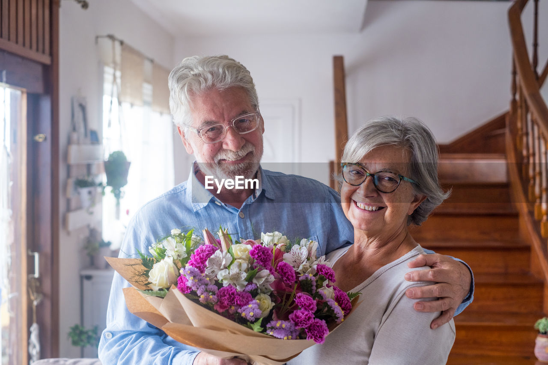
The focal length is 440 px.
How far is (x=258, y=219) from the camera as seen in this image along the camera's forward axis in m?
1.16

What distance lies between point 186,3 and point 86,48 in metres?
1.08

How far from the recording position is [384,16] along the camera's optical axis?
15.2ft

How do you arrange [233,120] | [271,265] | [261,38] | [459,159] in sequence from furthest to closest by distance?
1. [261,38]
2. [459,159]
3. [233,120]
4. [271,265]

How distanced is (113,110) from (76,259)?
1050 millimetres

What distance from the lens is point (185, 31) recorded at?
4457 mm

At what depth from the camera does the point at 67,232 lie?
262cm

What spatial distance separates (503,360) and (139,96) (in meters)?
2.98

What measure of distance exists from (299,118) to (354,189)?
12.1 feet

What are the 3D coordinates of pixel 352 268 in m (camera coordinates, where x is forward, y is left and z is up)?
(1.08, -0.19, -0.21)

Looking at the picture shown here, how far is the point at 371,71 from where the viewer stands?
15.3ft

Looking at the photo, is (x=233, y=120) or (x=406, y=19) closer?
(x=233, y=120)

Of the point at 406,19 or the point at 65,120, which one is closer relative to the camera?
the point at 65,120

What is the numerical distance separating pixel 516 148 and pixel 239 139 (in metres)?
3.06

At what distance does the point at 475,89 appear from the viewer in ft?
15.1

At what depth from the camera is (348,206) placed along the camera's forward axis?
3.44 ft

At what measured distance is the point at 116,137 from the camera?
3.16 metres

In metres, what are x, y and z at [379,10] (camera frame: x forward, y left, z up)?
(4.61, -1.09, 1.79)

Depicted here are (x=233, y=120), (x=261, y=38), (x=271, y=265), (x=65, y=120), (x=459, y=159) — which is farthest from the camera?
(x=261, y=38)

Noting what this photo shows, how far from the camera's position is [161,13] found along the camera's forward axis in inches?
151

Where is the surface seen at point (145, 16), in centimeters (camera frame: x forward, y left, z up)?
(372, 108, 140)

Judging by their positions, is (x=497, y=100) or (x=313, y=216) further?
(x=497, y=100)

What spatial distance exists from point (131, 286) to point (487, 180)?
10.2 ft
